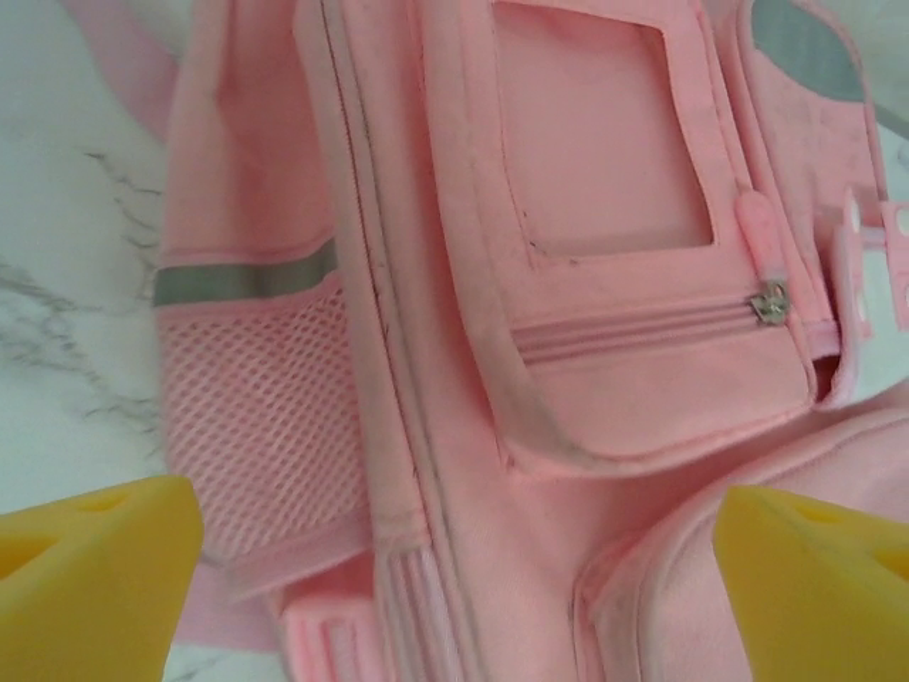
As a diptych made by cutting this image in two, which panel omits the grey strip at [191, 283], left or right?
right

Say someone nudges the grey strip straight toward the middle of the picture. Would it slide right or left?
right

